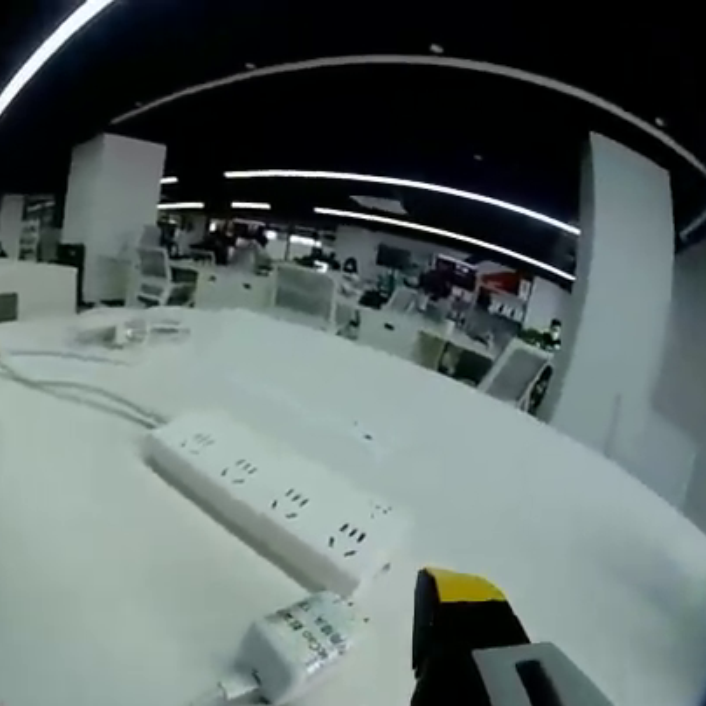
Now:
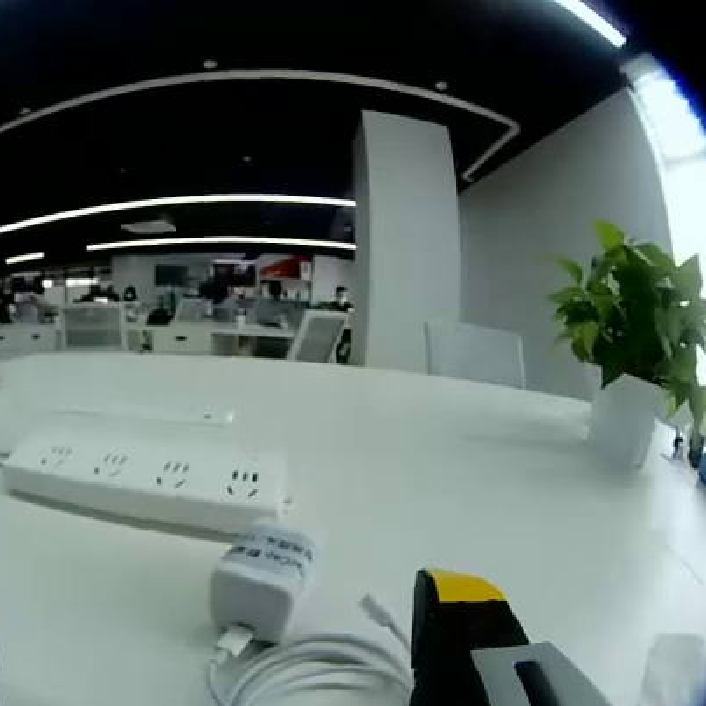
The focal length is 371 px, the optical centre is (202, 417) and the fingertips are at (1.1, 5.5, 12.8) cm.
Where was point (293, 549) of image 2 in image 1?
[330, 638]
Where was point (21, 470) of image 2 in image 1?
[161, 445]
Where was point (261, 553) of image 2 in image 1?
[302, 628]
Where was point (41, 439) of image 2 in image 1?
[191, 420]
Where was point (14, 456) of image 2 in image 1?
[162, 429]
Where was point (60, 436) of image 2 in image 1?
[209, 422]
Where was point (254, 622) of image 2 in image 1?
[262, 678]
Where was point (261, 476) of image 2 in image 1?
[367, 538]
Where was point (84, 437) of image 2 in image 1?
[230, 432]
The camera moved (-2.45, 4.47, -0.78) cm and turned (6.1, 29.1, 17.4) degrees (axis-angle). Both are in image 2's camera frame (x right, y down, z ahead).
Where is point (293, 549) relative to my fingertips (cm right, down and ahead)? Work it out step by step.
Match in image 1: (330, 638)
Lens distortion: too large to triangulate
Estimated depth ≈ 14.7 cm
Right of the camera ≈ 3.8 cm
Down from the camera ≈ 5.6 cm
Offset = (right, down, depth) − fingertips = (3.8, 5.6, 14.7) − (1.1, 5.5, 12.8) = (2.7, 0.1, 1.9) cm
Would the fingertips close on that exact spot? no
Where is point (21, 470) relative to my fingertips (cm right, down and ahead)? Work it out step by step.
Match in image 1: (161, 445)
Lens distortion: large, but it mostly cancels out here
Corrected for the turn = (161, 445) rotated by (-6.1, -29.1, -17.4) degrees = (-40, 543)
Parallax in y = 543 − 470 = 73 px
Pixels from centre = 543 − 417 = 126 px
Depth = (focal length × move down − pixels from centre × move ahead) / parallax = (371 × 4.47 − 126 × (-0.78)) / 73 = (1658.37 − (-98.28)) / 73 = 1756.65 / 73 = 24.1 cm
Right of the camera ≈ -12.9 cm
Down from the camera ≈ 3.8 cm
Offset = (right, down, depth) − fingertips = (-12.9, 3.8, 24.1) − (1.1, 5.5, 12.8) = (-14.0, -1.7, 11.3) cm
Would the fingertips close on that exact spot? no
